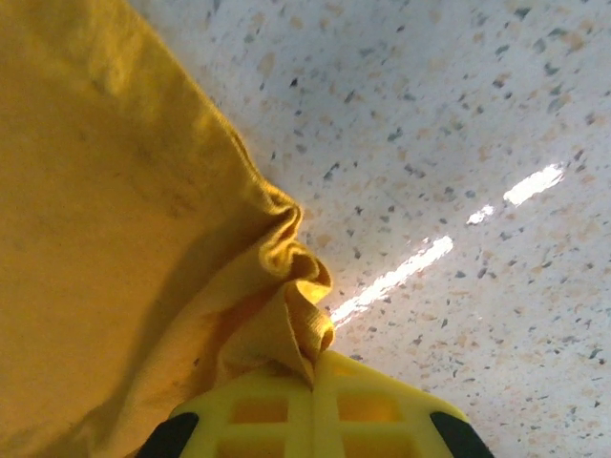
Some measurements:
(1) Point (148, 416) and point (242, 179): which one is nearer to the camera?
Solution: Point (242, 179)
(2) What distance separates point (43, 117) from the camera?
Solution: Roughly 9.8 cm
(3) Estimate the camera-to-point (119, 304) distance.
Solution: Roughly 12.6 cm
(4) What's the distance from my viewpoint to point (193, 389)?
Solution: Roughly 12.8 cm
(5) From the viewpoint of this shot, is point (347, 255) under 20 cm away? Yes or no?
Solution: Yes
